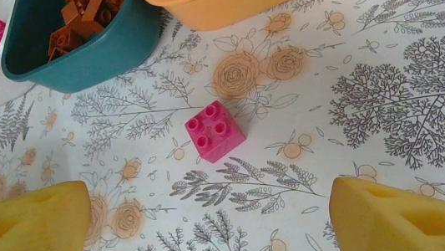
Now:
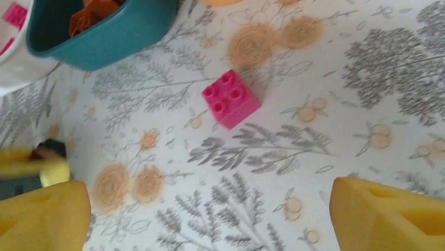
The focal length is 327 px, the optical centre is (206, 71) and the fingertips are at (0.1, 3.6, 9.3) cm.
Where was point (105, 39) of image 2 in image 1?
[86, 63]
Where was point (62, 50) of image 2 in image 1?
[40, 74]
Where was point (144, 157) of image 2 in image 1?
[125, 188]
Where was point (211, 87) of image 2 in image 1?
[195, 119]
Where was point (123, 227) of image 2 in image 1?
out of view
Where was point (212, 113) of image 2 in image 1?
[196, 145]
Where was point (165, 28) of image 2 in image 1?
[149, 51]
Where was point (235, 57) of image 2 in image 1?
[219, 85]
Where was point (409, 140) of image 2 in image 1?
[396, 183]
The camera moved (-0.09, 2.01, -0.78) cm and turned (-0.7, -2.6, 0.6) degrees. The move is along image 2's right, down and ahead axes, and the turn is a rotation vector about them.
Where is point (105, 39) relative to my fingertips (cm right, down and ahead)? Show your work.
Same point in image 1: (86, 63)
Lens distortion: small
Corrected for the turn = (86, 63) rotated by (0.7, 2.6, -0.6) degrees = (102, 60)
Disparity in y = 60 - 39 = 21 px
Pixels from centre = 60 - 71 = -11 px
Depth = (focal length · move down - pixels from centre · move ahead) / disparity = (327 · 2.01 - (-11) · (-0.78)) / 21 = (657.27 - 8.58) / 21 = 648.69 / 21 = 30.9 cm
Right of the camera = (x - centre x) · depth / focal length = (105 - 206) · 30.9 / 327 = -9.5 cm
Down from the camera = (y - centre y) · depth / focal length = (39 - 71) · 30.9 / 327 = -3.0 cm
Offset = (right, down, depth) - fingertips = (-9.5, -3.0, 30.9) - (0.1, 3.6, 9.3) = (-9.6, -6.6, 21.6) cm
Between the fingers? no
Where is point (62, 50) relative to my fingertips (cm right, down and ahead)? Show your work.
Same point in image 1: (40, 74)
Lens distortion: small
Corrected for the turn = (40, 74) rotated by (0.7, 2.6, -0.6) degrees = (58, 72)
Disparity in y = 72 - 50 = 22 px
Pixels from centre = 72 - 71 = 1 px
Depth = (focal length · move down - pixels from centre · move ahead) / disparity = (327 · 2.01 - 1 · (-0.78)) / 22 = (657.27 - (-0.78)) / 22 = 658.05 / 22 = 29.9 cm
Right of the camera = (x - centre x) · depth / focal length = (62 - 206) · 29.9 / 327 = -13.2 cm
Down from the camera = (y - centre y) · depth / focal length = (50 - 71) · 29.9 / 327 = -1.9 cm
Offset = (right, down, depth) - fingertips = (-13.2, -1.9, 29.9) - (0.1, 3.6, 9.3) = (-13.3, -5.5, 20.6) cm
Between the fingers? no
